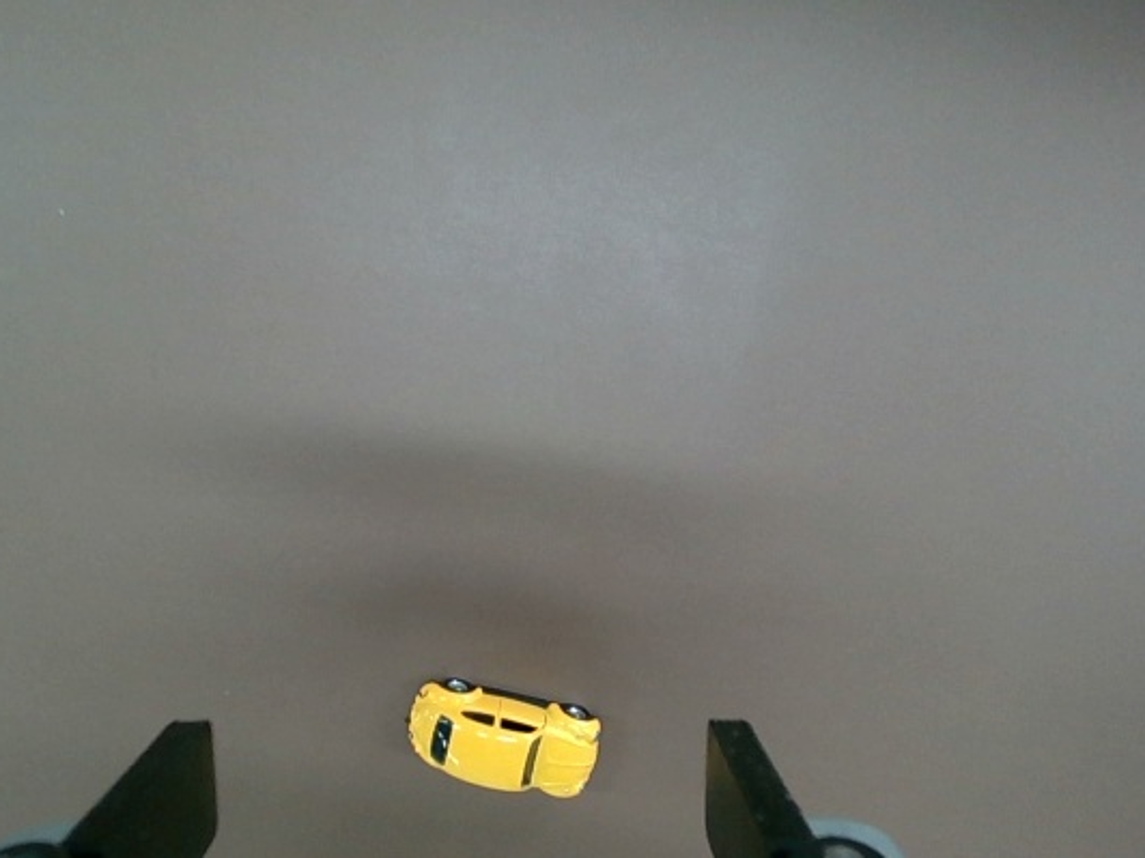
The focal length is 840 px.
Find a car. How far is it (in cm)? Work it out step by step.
Position in the image: (504, 736)
Opposite edges: (410, 720), (597, 761)
Size in pixels = sqrt((597 - 410)^2 + (761 - 720)^2) = 191 px
Physical size: about 10.5 cm
Depth = focal length * physical size / size in pixels = 840 * 10.5 / 191 = 46.2 cm
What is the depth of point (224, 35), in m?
0.438
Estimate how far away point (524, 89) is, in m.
0.436
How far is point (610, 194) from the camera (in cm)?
44.0
